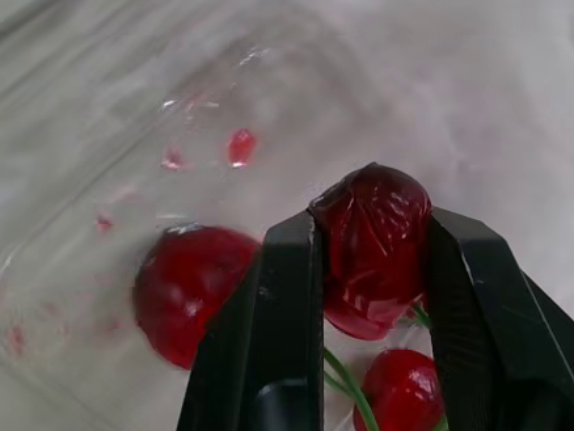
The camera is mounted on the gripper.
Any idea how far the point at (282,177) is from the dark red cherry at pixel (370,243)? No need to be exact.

Best guess: 6 cm.

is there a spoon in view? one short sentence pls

No, there's no spoon in view.

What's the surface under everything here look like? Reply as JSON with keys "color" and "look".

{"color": "whitish grey", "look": "shiny, wrinkled, plastic-like, with red spots"}

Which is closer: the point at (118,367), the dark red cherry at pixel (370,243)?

Should be the dark red cherry at pixel (370,243).

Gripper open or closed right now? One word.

Open

